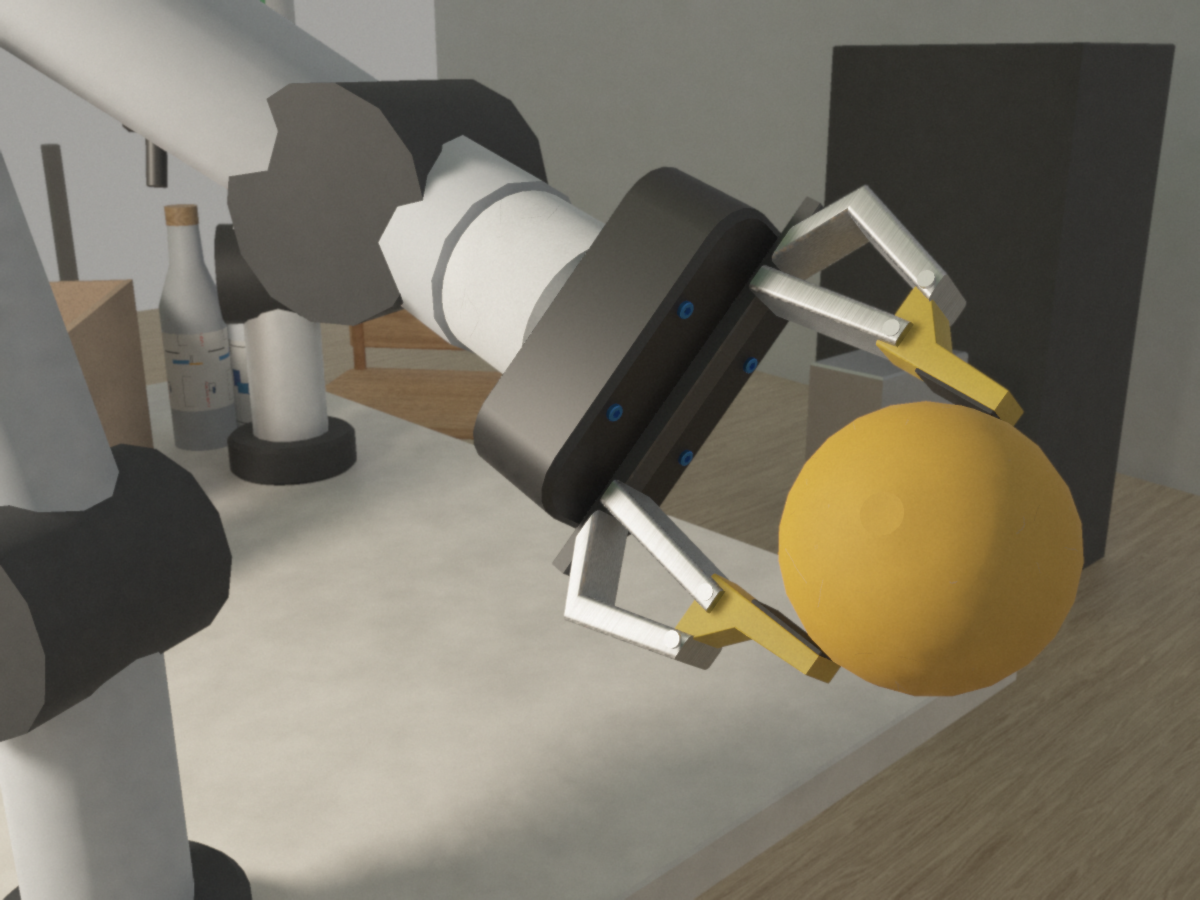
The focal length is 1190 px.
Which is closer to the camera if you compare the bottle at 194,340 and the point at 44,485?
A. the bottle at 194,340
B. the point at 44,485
B.
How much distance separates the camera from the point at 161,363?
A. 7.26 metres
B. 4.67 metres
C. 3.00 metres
B.
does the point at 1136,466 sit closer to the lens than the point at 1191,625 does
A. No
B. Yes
A.
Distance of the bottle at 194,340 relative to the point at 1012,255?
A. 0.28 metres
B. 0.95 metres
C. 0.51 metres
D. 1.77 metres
D.
